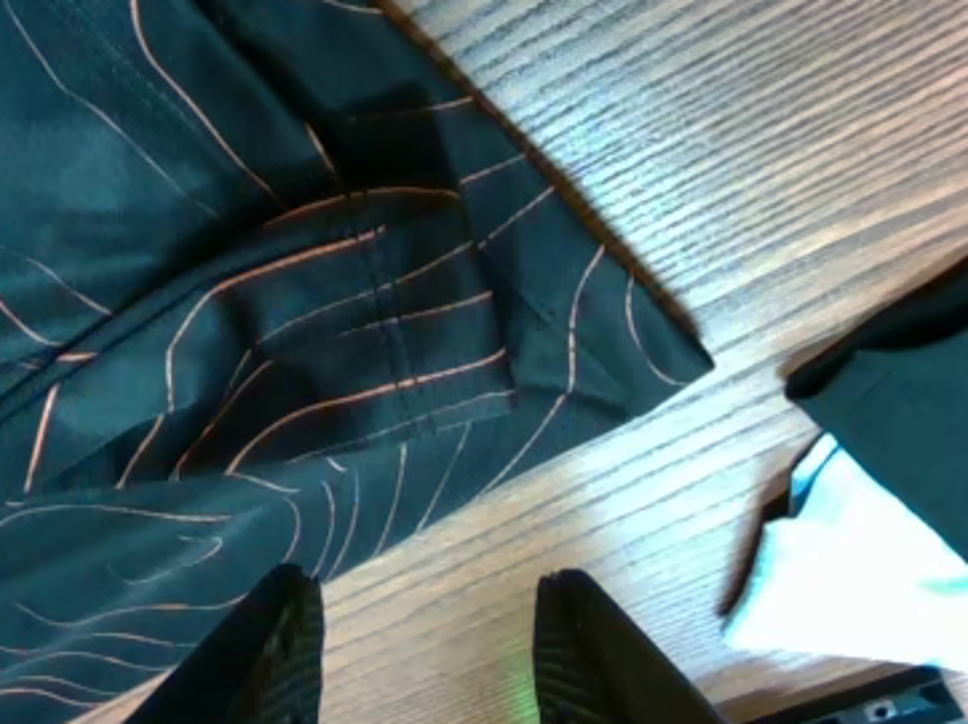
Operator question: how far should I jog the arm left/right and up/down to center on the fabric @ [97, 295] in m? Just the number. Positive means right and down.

(-0.062, -0.003)

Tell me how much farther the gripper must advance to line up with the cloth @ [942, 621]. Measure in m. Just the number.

0.133

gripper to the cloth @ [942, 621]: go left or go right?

right

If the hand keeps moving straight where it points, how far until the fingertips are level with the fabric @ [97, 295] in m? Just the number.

0.077

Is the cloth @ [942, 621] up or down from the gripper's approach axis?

down

